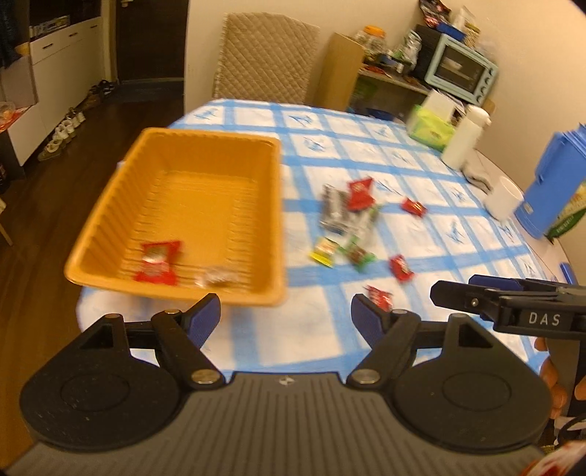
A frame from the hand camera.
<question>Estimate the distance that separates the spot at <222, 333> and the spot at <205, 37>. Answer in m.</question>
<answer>1.388 metres.</answer>
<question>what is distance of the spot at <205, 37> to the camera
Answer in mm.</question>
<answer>1072 millimetres.</answer>
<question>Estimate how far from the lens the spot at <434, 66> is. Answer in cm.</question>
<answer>101.8 centimetres.</answer>
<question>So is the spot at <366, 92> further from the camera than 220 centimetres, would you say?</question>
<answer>No.</answer>
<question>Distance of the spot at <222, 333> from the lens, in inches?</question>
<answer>10.4 inches.</answer>
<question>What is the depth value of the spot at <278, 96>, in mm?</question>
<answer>1185 millimetres.</answer>
